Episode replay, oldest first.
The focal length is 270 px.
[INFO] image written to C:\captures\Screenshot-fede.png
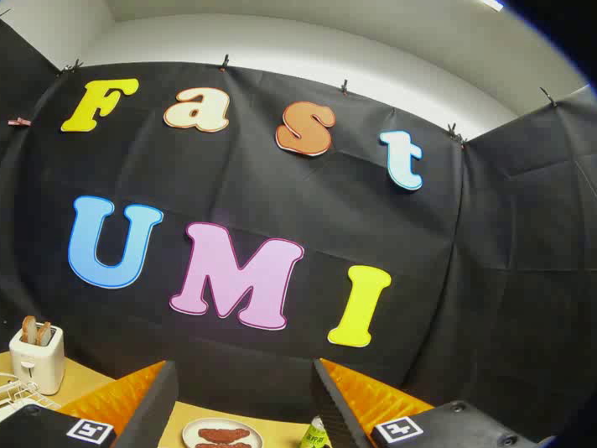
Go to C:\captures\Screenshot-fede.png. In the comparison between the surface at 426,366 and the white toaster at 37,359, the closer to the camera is the white toaster at 37,359.
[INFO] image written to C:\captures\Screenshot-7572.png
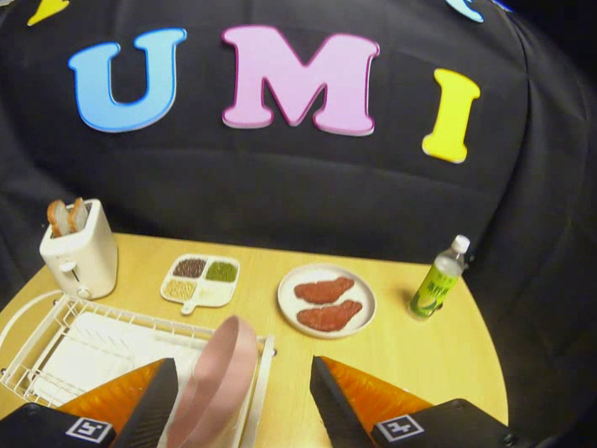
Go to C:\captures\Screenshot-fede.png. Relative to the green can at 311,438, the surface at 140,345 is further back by 23.5 cm.
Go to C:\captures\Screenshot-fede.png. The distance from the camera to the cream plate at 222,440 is 42.7 cm.
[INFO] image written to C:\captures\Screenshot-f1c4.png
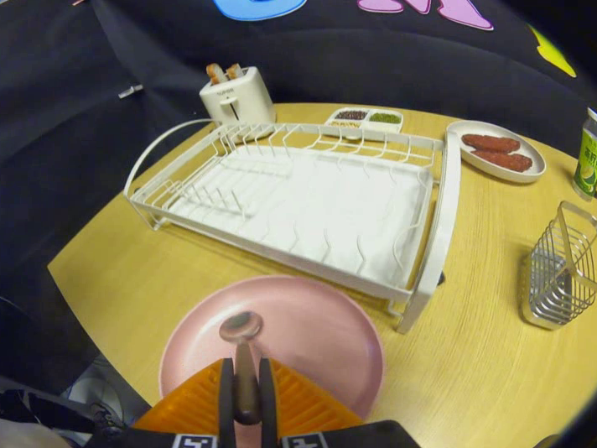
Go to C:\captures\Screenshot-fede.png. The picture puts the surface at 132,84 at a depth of 81.9 cm.
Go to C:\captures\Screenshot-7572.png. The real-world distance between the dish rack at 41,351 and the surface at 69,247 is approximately 24.2 cm.
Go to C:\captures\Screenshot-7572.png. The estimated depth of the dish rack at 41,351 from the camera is 27.8 cm.
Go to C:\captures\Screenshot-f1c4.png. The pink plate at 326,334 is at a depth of 22.6 cm.
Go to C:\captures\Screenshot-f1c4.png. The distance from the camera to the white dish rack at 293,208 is 37.0 cm.
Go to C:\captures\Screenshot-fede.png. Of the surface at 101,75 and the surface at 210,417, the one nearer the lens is the surface at 210,417.
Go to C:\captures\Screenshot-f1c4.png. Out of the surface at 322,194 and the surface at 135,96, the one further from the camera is the surface at 135,96.
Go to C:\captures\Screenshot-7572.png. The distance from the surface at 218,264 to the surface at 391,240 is 51.8 cm.
